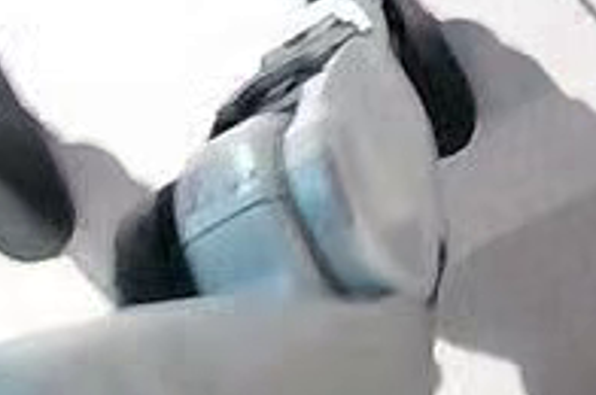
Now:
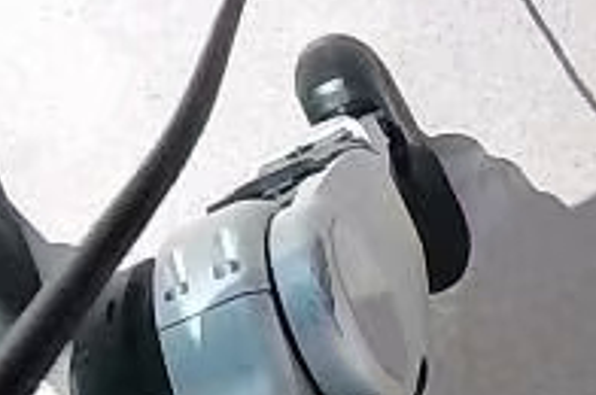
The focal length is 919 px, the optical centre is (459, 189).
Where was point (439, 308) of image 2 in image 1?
[452, 176]
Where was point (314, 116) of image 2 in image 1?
out of view
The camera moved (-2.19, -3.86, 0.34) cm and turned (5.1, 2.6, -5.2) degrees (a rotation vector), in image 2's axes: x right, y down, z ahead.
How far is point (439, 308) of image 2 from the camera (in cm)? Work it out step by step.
In image 1: (452, 176)
Lens distortion: small
With the camera's turn undone = (452, 176) rotated by (-5.1, -2.6, 5.2) degrees = (408, 255)
Disparity in y = 255 − 308 = -53 px
Pixels from centre = 255 − 189 = 66 px
Depth = (focal length × move down − pixels from centre × move ahead) ÷ disparity = (919 × (-3.86) − 66 × 0.34) ÷ (-53) = (-3547.34 − 22.44) ÷ (-53) = -3569.78 ÷ (-53) = 67.4 cm
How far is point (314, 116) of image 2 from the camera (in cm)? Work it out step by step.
In image 1: out of view, so can't triangulate
Depth by eye ≈ 60.7 cm
